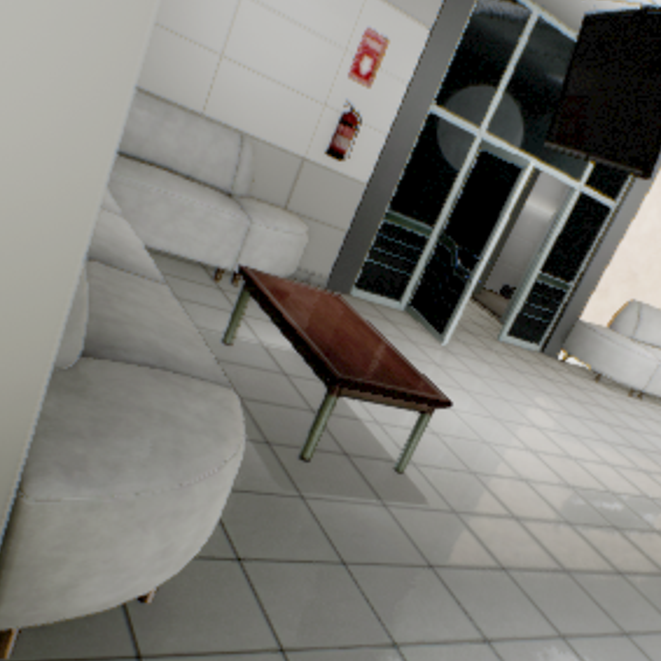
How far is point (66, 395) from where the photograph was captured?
233 cm

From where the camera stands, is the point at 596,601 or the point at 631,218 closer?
the point at 596,601

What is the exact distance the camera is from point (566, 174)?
858cm

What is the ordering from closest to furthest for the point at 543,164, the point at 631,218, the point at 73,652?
the point at 73,652, the point at 543,164, the point at 631,218

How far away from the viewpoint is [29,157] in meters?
1.60

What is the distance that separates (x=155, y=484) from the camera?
7.02ft

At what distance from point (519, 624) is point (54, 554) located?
2166 millimetres

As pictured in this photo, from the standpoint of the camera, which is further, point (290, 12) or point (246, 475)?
point (290, 12)

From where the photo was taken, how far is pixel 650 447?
7356 mm

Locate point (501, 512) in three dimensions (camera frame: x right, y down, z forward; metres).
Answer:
(1.04, 1.11, 4.35)

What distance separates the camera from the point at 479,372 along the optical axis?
7.31 metres

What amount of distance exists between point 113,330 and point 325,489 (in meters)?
1.40

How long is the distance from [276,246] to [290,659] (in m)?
4.48

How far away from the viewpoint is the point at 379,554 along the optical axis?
3373mm

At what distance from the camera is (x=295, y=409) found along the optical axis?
15.1ft

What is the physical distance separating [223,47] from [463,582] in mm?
4972

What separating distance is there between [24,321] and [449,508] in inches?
116

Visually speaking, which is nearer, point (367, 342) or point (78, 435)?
point (78, 435)

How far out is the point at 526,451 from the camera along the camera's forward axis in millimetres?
5608

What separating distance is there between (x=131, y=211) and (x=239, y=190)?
1.20 meters

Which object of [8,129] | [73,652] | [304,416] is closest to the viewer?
[8,129]

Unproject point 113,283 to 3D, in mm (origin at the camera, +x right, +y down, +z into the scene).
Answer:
(-911, -176, 3413)

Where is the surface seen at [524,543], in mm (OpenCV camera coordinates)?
(1120, 1227, 4075)
